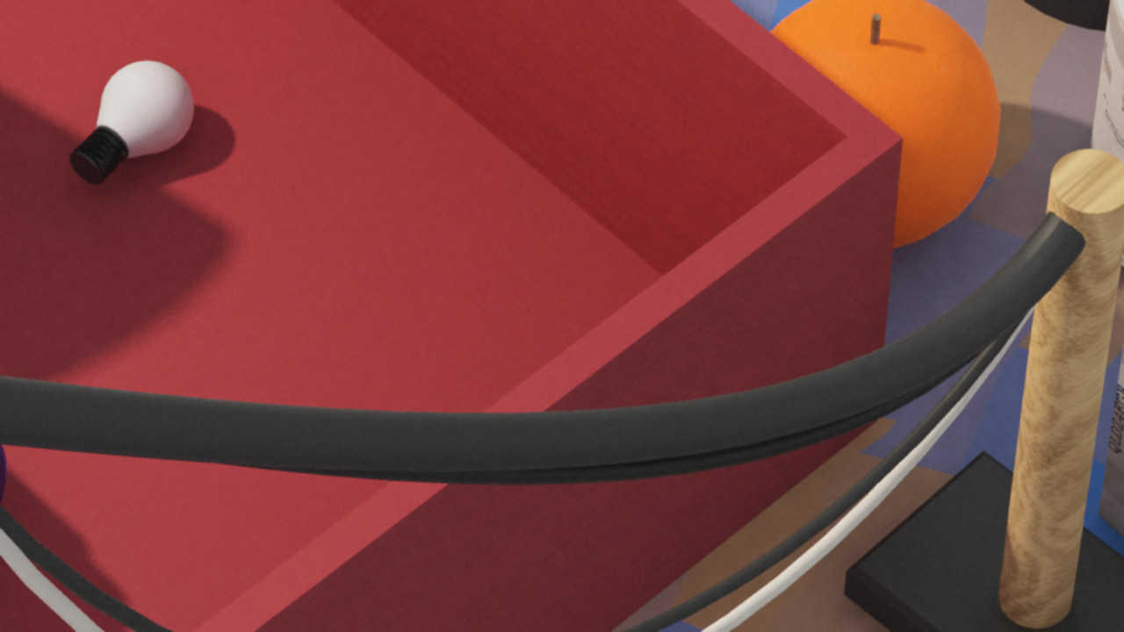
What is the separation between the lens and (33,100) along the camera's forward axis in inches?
57.77

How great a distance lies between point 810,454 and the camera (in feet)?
4.554

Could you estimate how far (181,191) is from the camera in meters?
1.448

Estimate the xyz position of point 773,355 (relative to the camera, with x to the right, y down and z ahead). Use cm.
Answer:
(5.3, 1.0, 133.4)

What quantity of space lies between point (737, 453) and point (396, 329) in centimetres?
28.3

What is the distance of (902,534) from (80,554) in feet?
0.702

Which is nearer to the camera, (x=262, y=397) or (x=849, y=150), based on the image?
(x=849, y=150)

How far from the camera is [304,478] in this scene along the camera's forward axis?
1.390m

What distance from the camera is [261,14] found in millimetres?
1486

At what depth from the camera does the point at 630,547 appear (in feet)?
4.403

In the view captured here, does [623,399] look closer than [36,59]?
Yes

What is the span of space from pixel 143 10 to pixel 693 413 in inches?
16.11

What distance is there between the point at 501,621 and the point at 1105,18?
287 millimetres

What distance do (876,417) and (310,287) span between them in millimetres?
273

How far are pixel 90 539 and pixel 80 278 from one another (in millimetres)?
86

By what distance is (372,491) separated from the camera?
54.65 inches

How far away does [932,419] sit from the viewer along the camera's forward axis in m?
1.228

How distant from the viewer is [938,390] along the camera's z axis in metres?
1.412

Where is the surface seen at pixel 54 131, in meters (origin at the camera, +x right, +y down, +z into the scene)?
(-0.140, -0.051, 1.461)

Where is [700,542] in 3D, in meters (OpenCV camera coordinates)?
(0.036, 0.059, 1.372)
